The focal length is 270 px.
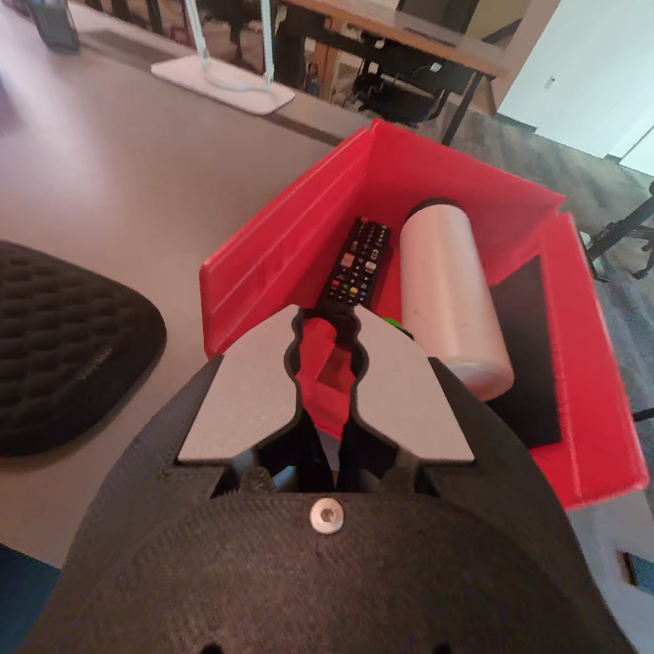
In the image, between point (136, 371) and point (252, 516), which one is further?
point (136, 371)

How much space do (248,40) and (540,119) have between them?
356.5 centimetres

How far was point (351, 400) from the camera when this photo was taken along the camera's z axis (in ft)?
0.258

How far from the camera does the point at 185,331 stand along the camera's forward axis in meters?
0.222

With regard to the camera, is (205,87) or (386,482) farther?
(205,87)

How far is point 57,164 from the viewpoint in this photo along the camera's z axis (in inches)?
11.92

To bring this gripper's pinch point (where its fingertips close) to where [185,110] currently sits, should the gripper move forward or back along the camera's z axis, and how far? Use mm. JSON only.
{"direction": "forward", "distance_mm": 292}

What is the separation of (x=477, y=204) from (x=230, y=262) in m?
0.293

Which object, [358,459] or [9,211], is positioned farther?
[9,211]

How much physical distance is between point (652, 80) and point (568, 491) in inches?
204.69

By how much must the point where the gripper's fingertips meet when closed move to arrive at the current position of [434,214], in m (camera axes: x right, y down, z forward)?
(0.105, -0.102, 0.124)

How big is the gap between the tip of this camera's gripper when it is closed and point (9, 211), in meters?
0.327

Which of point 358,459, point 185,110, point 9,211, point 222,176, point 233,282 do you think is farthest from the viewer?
point 185,110

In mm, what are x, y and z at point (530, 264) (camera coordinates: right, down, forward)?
(194, -59, 262)

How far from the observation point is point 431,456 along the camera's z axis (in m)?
0.064

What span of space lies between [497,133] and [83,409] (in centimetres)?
448.2

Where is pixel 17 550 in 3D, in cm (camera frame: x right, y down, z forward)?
(-15.3, 11.1, 13.5)

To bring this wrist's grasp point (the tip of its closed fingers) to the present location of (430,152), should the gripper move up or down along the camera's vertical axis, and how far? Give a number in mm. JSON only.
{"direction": "up", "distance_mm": 176}

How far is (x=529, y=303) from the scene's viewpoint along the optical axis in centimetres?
23.2

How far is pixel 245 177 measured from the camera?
36.5cm

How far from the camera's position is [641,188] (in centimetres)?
315.2

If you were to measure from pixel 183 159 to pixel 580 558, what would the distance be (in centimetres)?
46.7

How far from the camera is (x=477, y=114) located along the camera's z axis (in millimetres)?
3557

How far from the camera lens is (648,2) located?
2.652 metres

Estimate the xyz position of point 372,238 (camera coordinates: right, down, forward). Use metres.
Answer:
(0.050, -0.097, 0.303)

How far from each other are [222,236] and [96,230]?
0.112 metres

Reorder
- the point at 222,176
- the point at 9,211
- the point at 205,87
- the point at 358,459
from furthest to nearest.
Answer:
1. the point at 205,87
2. the point at 222,176
3. the point at 9,211
4. the point at 358,459
